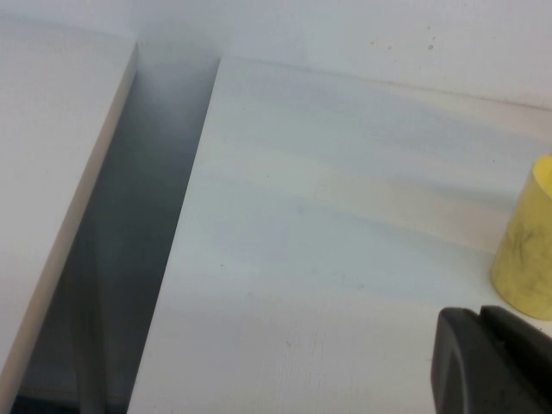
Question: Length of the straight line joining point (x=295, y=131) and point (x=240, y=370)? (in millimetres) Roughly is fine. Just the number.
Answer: 271

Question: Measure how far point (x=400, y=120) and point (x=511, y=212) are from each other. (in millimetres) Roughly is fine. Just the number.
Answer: 159

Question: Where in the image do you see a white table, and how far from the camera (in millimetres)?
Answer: (x=345, y=260), 369 millimetres

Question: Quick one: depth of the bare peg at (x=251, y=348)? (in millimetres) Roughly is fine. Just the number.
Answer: Not in view

